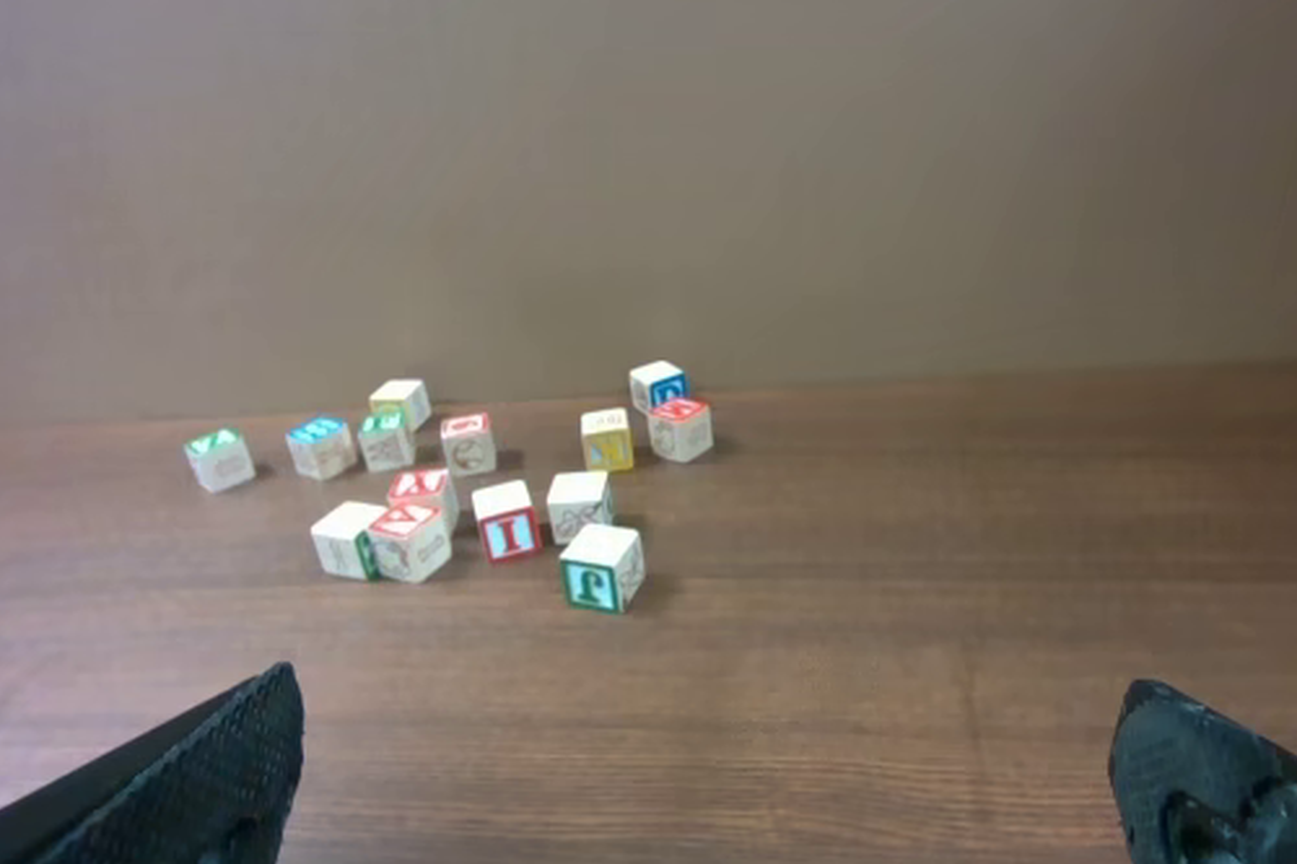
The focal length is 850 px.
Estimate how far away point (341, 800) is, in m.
0.321
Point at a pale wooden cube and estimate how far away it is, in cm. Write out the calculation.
Pixel: (579, 494)
Opposite edges: (547, 512), (611, 498)
Size in pixels = √((611 − 547)² + (512 − 498)²) = 66 px
Real size ≈ 3.5 cm
Distance from the camera = focal length × real size / size in pixels = 850 × 3.5 / 66 = 45.1 cm
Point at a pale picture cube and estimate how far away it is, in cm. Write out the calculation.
Pixel: (343, 546)
Opposite edges: (342, 575), (350, 503)
Size in pixels = √((350 − 342)² + (575 − 503)²) = 72 px
Real size ≈ 3.9 cm
Distance from the camera = focal length × real size / size in pixels = 850 × 3.9 / 72 = 46.0 cm
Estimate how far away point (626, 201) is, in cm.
58.9
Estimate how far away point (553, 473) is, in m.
0.544
